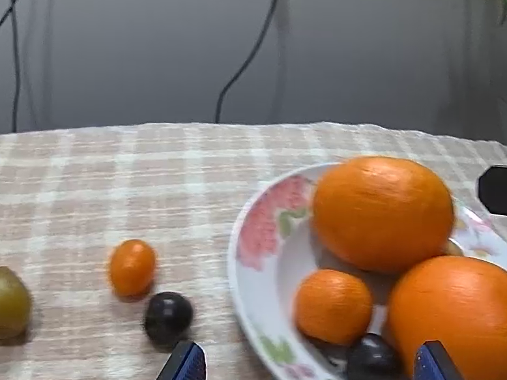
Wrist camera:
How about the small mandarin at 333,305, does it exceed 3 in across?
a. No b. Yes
a.

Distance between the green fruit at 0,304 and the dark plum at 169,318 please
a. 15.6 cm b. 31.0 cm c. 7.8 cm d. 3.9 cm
c.

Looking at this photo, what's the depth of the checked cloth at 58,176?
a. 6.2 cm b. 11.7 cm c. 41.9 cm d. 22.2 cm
d.

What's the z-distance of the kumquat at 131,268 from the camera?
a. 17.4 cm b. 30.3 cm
a.

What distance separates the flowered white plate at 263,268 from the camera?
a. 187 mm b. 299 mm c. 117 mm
a.

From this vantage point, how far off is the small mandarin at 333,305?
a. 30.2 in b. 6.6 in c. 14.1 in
b.

